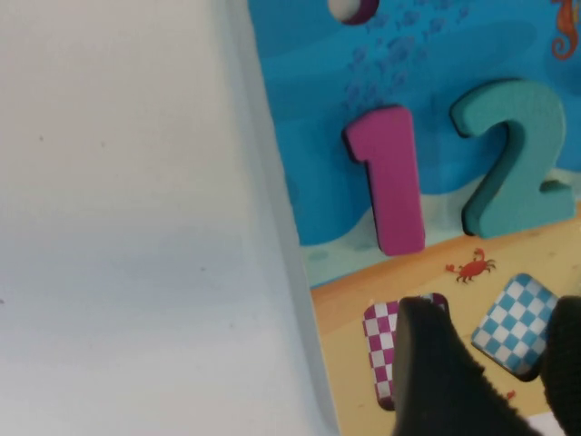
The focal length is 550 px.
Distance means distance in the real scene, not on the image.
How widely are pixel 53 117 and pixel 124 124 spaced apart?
0.018 meters

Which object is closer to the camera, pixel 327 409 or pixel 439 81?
pixel 439 81

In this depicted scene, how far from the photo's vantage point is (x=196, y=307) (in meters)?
0.154

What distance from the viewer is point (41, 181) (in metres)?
0.144

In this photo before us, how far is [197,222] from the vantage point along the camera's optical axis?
148 mm

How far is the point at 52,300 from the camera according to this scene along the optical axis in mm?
152

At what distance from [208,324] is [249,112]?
0.197ft

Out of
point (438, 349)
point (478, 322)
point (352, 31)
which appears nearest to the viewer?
point (438, 349)

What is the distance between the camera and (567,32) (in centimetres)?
13.5

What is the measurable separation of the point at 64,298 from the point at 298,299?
6.4 cm

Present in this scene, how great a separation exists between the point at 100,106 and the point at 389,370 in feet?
0.345

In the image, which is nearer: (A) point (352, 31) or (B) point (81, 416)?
(A) point (352, 31)

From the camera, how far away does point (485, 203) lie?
139 mm

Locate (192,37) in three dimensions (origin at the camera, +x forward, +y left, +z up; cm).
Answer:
(13.7, 2.5, 4.6)

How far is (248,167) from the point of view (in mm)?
145

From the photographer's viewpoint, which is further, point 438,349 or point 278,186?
point 278,186

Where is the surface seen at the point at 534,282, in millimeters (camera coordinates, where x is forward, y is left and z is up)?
(152, -66, -16)

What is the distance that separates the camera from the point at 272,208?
14.8 centimetres

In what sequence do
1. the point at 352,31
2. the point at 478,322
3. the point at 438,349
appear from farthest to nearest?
the point at 478,322, the point at 352,31, the point at 438,349

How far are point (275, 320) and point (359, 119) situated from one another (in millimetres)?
61

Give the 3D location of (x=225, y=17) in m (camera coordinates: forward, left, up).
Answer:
(0.136, 0.016, 0.051)

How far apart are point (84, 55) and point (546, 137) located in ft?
0.375

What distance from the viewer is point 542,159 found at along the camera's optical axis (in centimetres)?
13.6
